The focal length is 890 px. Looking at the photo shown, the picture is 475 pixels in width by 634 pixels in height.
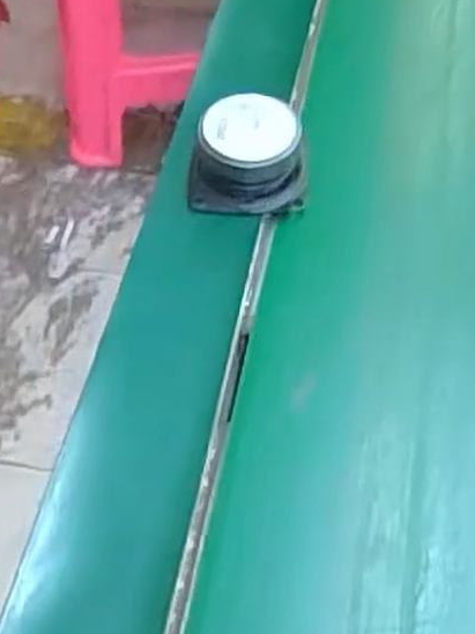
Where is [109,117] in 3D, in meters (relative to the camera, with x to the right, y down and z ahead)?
(-0.189, -0.297, 1.314)

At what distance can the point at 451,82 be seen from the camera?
44.1 centimetres

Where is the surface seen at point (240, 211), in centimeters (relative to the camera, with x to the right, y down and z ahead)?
(0.2, -4.6, 38.5)

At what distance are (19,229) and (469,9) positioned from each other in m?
0.965

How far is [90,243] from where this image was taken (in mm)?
1294

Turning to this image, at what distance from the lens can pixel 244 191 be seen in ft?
1.251

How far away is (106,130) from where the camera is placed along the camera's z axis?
1.340 metres

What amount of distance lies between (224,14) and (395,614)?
0.305 m

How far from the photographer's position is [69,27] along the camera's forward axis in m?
1.242

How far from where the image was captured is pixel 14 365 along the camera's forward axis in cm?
119.7

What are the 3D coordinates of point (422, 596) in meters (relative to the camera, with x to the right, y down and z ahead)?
(0.061, 0.089, 0.299)

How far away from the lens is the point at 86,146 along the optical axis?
53.61 inches

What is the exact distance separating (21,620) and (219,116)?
204 millimetres

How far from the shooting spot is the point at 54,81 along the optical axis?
1418 mm

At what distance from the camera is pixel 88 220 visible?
4.341 ft
